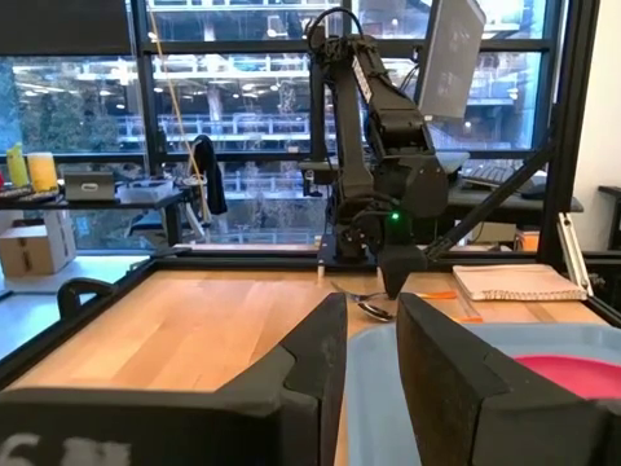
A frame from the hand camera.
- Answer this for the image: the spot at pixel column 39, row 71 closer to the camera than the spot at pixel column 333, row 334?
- nope
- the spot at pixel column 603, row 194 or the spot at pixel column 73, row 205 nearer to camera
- the spot at pixel column 73, row 205
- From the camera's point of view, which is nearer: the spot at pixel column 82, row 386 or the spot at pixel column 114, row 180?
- the spot at pixel column 82, row 386
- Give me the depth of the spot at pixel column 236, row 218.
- approx. 3.4 m
